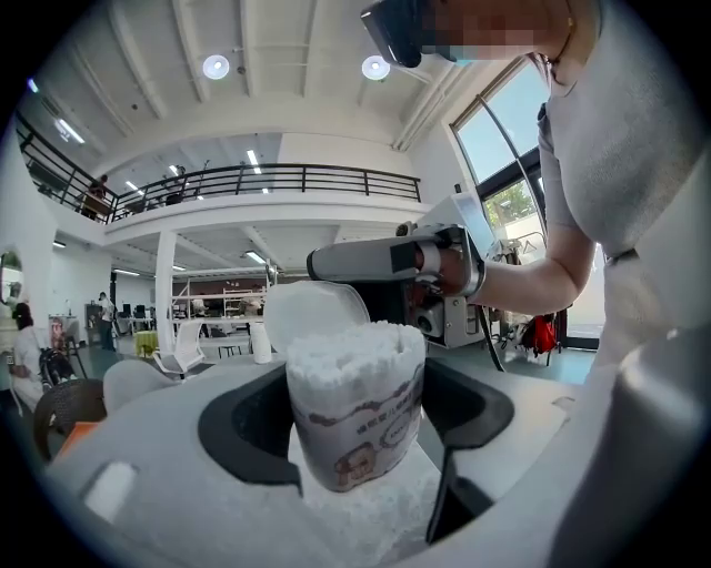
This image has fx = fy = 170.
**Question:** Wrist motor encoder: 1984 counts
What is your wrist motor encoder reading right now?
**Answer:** My wrist motor encoder reads 1984 counts.

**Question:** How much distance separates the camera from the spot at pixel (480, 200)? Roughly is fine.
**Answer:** 243 centimetres

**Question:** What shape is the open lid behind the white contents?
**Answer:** It is a flat, roughly oval shape with rounded corners.

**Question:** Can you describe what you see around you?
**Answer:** A printed container with its lid flipped open and white, fluffy-looking contents sits between the dark jaws in front of me. A person in a light top and a dark headset stands on the right, with a grey mechanical device at their hand. Behind them is a high-ceilinged white hall with a railed upper level, tall windows and a few other people.

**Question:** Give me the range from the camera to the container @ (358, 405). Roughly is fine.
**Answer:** 10 centimetres

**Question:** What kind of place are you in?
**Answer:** A large, bright indoor workspace with a mezzanine.

